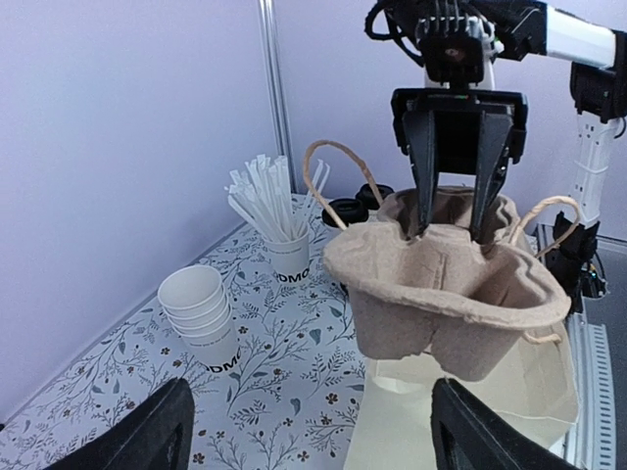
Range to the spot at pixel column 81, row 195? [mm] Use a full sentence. The spot at pixel column 81, row 195 appears at a camera distance of 493 mm.
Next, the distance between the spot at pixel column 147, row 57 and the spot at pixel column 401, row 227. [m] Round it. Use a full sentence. The direct distance between the spot at pixel column 147, row 57 and the spot at pixel column 401, row 227 works out to 0.61 m.
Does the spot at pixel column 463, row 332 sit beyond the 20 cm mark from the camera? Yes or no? no
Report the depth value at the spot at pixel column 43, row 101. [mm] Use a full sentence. Relative to the camera, the spot at pixel column 43, row 101 sits at a depth of 391 mm.
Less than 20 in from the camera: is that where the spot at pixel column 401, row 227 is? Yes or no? yes
